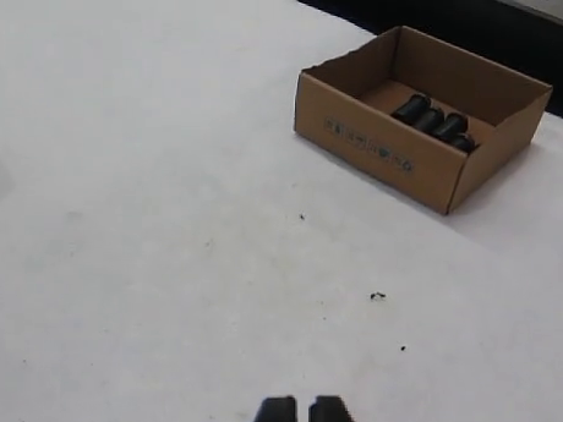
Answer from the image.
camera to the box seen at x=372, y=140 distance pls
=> Along the camera's viewing axis, the box seen at x=372, y=140 is 45.4 centimeters out.
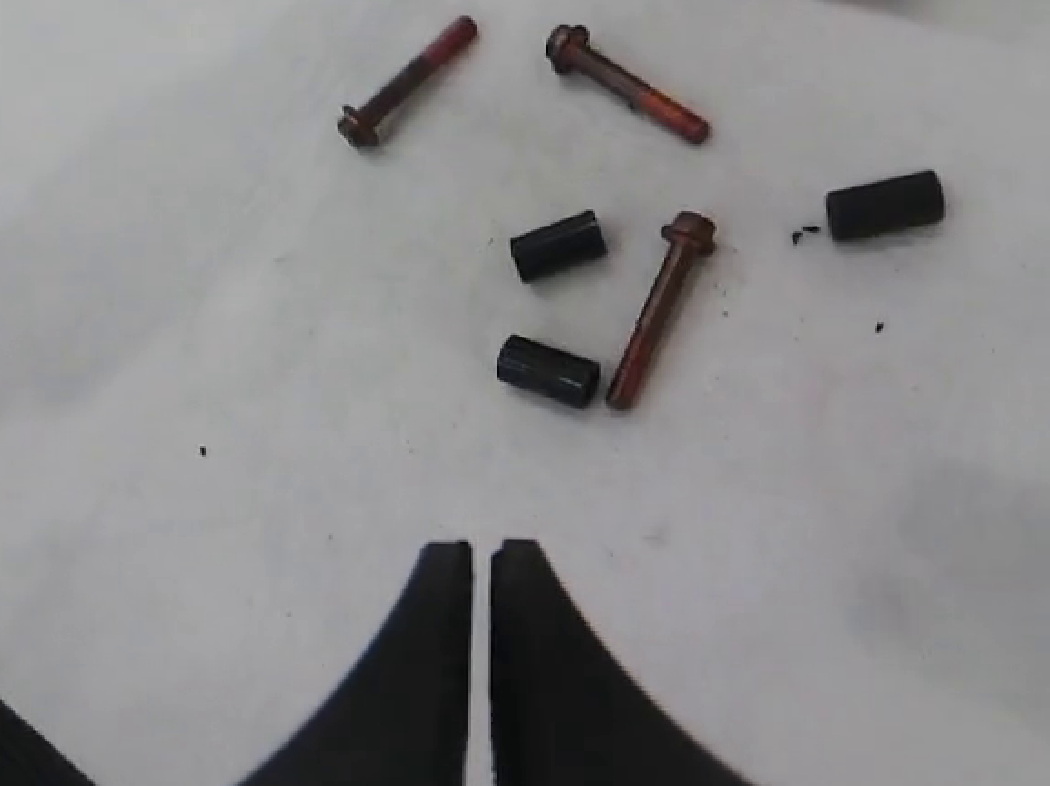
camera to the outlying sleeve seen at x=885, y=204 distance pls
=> Along the camera's viewing axis, the outlying sleeve seen at x=885, y=204 is 29.4 centimeters out.
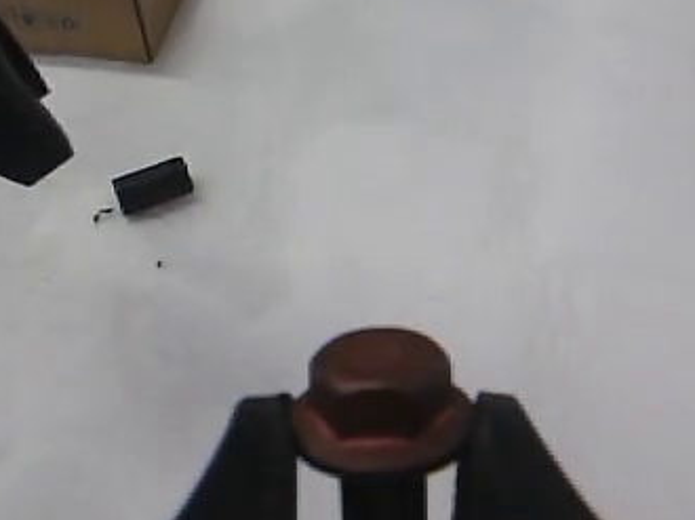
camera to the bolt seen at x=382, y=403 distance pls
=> Along the camera's viewing axis, the bolt seen at x=382, y=403 is 10.4 centimeters out.
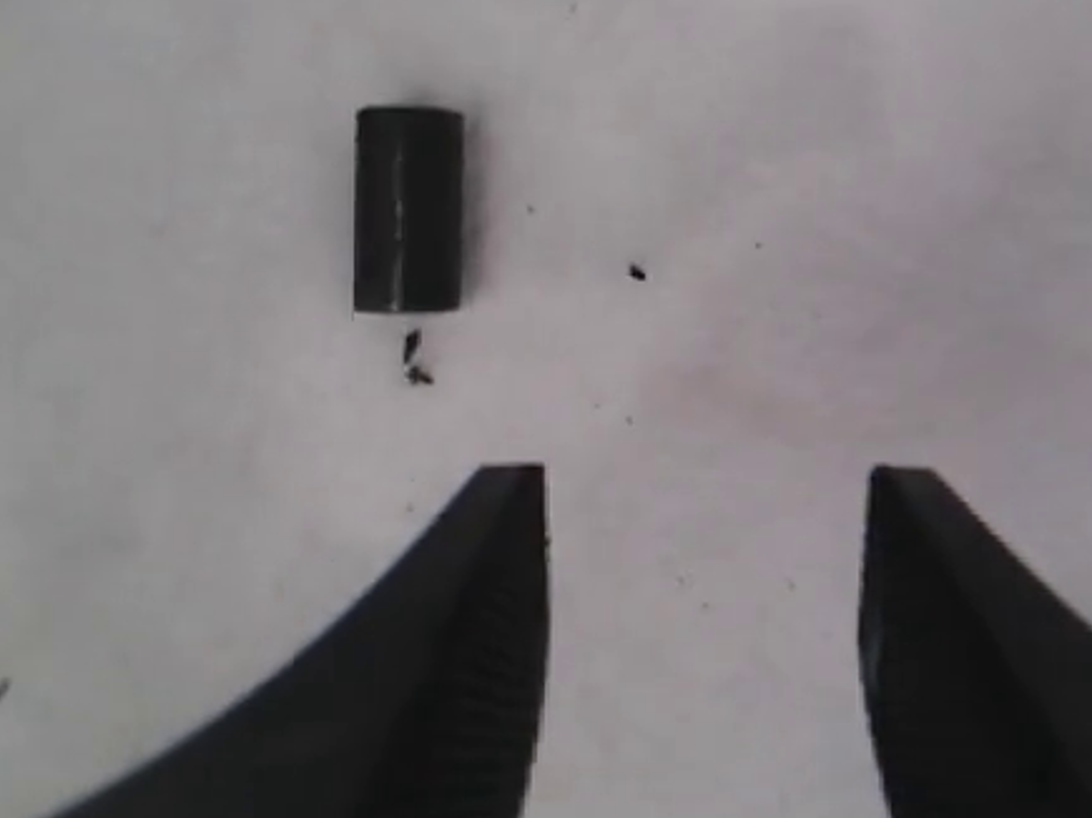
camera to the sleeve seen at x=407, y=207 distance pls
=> Along the camera's viewing axis, the sleeve seen at x=407, y=207 is 22.6 centimeters out.
